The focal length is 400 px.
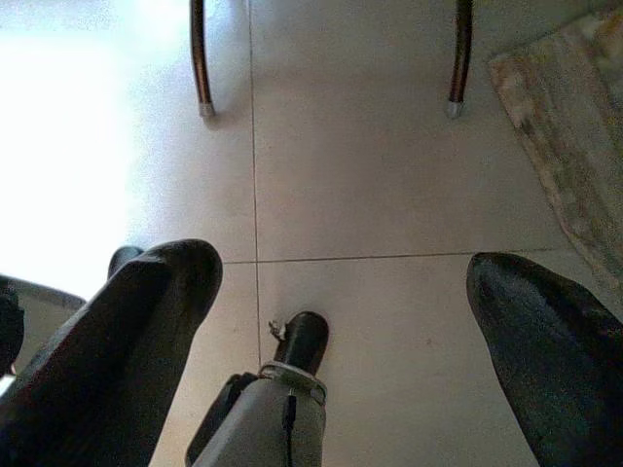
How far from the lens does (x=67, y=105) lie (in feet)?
2.184

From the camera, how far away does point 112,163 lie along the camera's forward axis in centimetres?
65.0

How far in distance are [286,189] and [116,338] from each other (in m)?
0.577

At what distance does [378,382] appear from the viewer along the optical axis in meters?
0.611

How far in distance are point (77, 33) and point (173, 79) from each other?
19.6cm

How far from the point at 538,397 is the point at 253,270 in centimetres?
58.1

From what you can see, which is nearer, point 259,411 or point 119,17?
point 259,411

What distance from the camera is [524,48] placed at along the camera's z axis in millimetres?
653

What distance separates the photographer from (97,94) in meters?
0.663

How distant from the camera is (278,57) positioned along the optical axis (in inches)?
25.75

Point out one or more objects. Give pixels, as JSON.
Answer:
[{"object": "tiled floor", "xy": [370, 146]}]

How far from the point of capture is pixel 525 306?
0.077m

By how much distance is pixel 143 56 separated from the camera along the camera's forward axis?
663 millimetres

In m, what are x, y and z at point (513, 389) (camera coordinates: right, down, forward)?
(0.042, 0.033, 0.081)

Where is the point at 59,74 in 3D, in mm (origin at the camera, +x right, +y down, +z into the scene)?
(-432, -265, 673)

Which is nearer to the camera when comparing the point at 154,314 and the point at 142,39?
the point at 154,314

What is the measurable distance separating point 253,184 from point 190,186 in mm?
104
